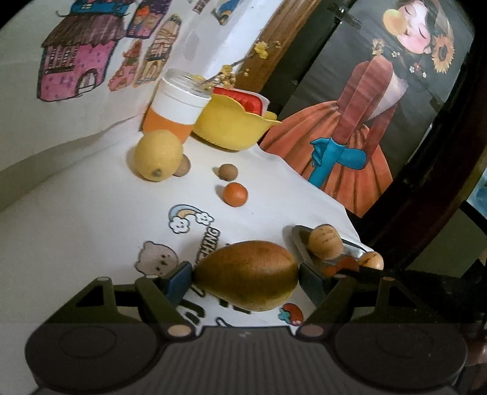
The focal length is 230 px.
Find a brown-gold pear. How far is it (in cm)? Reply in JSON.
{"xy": [247, 275], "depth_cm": 13.3}
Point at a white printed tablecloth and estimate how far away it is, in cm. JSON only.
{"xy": [91, 228], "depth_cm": 14.7}
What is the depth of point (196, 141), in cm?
40.5
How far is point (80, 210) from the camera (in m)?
0.151
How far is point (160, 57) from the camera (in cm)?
23.3
